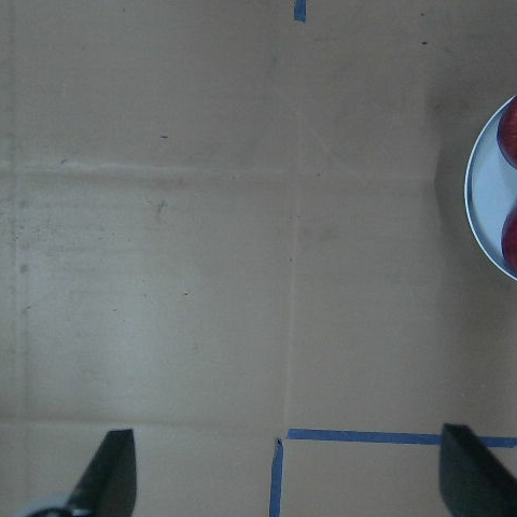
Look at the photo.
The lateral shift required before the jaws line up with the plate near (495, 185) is 0.20 m to the right.
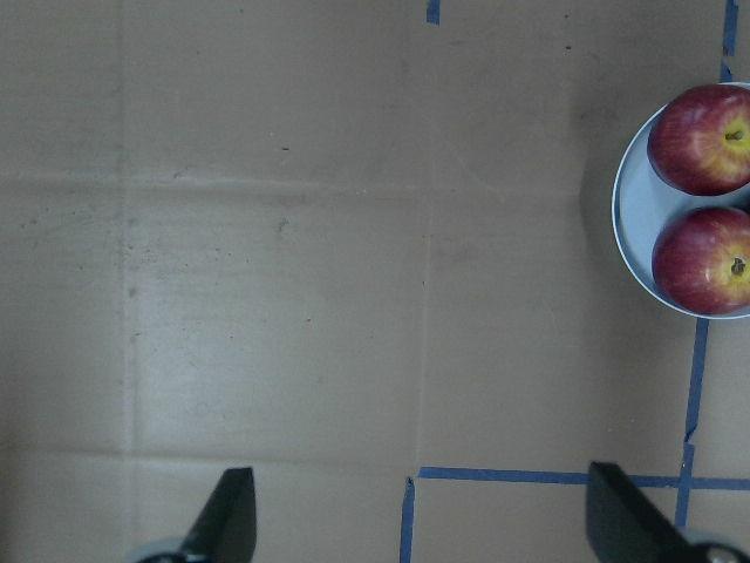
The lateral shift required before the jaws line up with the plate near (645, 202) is 0.20 m to the right.
